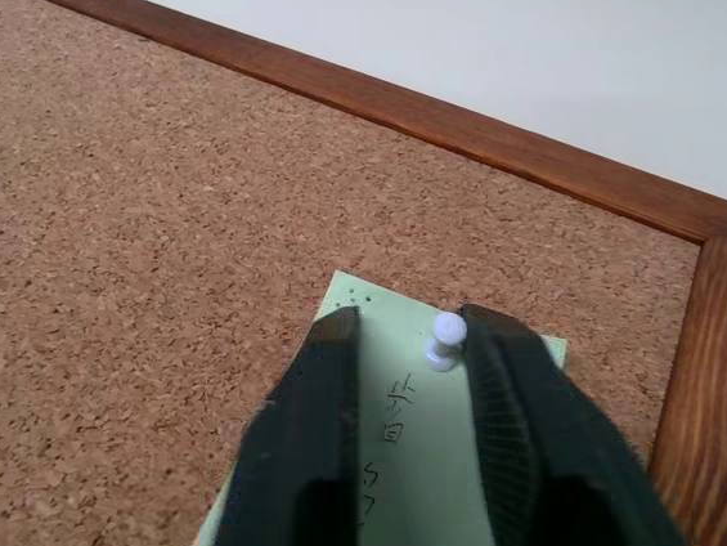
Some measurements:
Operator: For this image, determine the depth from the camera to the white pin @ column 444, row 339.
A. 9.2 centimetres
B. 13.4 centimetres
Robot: A.
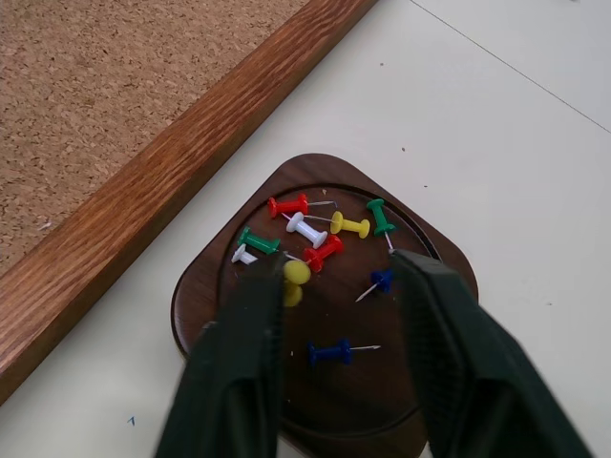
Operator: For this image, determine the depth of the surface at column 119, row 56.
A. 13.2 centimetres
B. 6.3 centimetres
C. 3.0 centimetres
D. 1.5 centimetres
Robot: A.
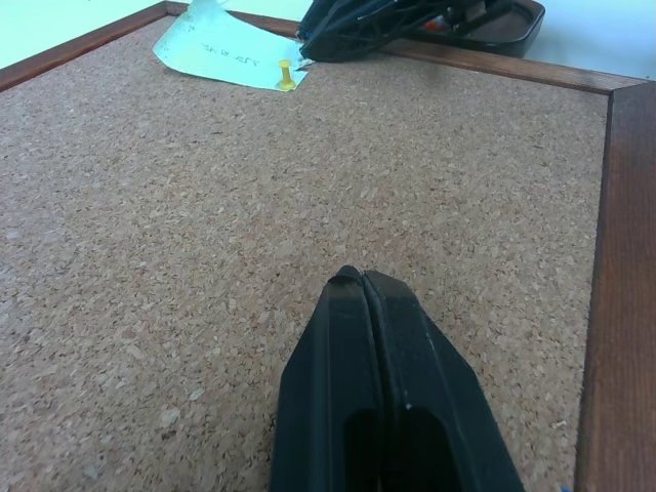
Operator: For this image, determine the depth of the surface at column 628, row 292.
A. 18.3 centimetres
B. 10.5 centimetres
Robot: B.
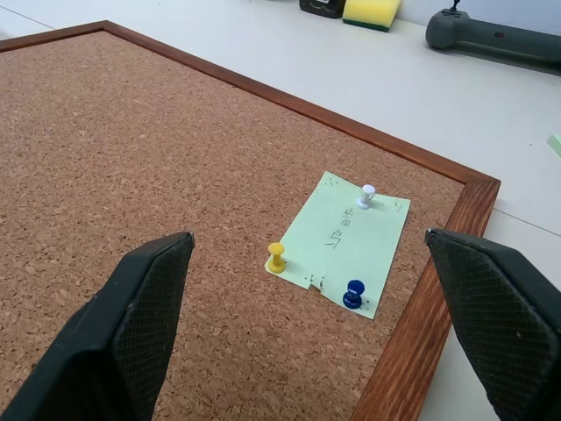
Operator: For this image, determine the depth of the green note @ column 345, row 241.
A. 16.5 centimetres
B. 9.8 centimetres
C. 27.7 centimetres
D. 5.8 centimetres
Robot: A.
